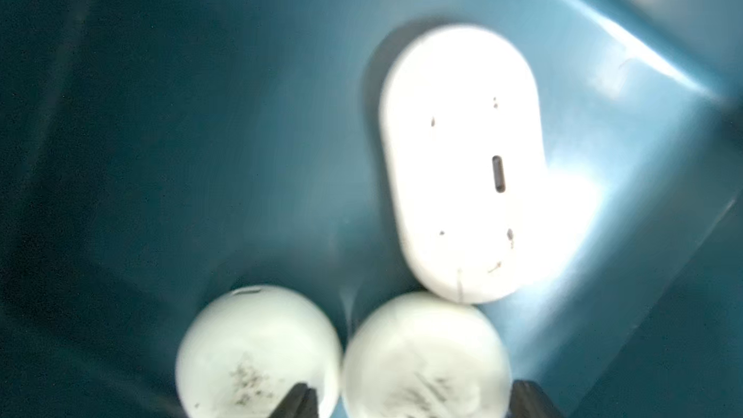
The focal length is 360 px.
(1) What's the forward offset of the pulled-out bottom drawer at (234, 124) from the fingertips along the tool axis? Tell me briefly.
Solution: 1.8in in the pointing direction.
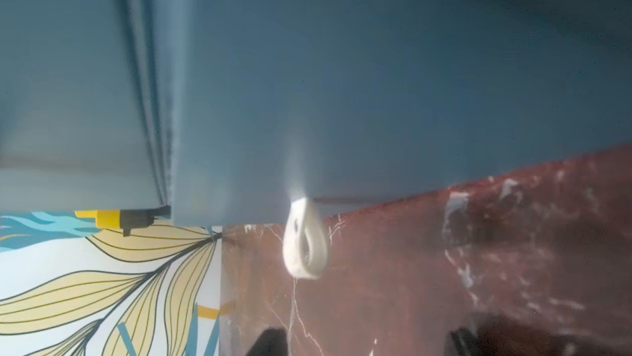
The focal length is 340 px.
(2) What's the forward offset of the white tab handle at (304, 244) from the fingertips along the tool axis? Tell me briefly.
Solution: 0.5in in the pointing direction.
